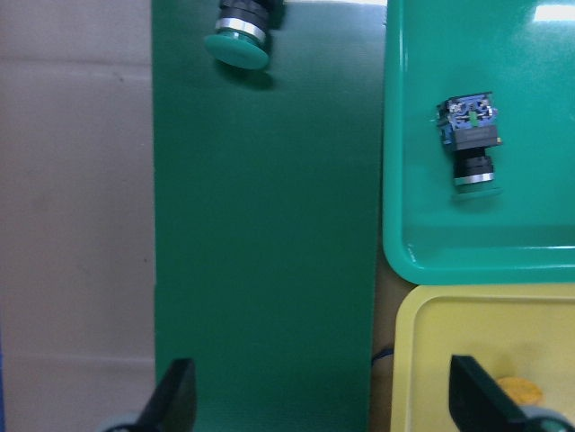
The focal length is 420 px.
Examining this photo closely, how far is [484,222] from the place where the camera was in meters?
0.35

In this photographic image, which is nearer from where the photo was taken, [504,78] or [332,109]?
[332,109]

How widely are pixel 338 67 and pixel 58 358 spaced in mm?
330

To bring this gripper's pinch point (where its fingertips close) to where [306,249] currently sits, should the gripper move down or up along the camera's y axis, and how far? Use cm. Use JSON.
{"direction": "up", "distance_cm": 3.6}

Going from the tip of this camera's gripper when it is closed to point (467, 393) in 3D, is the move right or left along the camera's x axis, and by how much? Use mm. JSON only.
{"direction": "right", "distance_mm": 44}

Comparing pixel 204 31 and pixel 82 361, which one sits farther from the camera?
pixel 82 361

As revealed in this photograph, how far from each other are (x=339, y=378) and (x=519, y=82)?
272mm

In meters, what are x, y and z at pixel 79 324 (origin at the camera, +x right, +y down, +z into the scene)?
(-0.182, 0.095, 0.353)

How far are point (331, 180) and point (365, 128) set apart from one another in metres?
0.04

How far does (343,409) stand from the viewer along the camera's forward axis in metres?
0.29

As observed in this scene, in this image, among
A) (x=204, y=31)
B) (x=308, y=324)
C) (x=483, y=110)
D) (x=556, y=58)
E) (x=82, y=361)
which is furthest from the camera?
(x=82, y=361)

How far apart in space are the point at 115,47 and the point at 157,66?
0.10 m

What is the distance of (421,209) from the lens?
345 mm

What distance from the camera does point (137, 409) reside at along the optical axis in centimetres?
36.3

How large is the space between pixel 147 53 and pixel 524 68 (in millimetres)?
302

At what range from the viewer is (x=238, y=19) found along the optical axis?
0.24 m

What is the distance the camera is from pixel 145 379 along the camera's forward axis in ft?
1.18

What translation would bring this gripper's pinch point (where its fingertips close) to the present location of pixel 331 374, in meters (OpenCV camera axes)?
(0.016, 0.052, 0.127)

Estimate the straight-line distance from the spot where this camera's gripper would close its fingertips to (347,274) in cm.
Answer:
12.4

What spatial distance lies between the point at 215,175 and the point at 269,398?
15.7 centimetres

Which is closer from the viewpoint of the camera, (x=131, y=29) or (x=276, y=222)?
(x=276, y=222)

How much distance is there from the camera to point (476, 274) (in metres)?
0.32

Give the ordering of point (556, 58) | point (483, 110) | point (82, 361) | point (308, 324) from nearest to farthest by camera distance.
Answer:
point (308, 324)
point (483, 110)
point (556, 58)
point (82, 361)

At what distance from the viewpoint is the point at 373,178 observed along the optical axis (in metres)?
0.27

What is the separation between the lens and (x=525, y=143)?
1.120 ft

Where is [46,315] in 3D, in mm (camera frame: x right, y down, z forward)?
(-210, 87, 352)

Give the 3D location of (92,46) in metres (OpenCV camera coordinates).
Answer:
(-0.159, -0.132, 0.328)
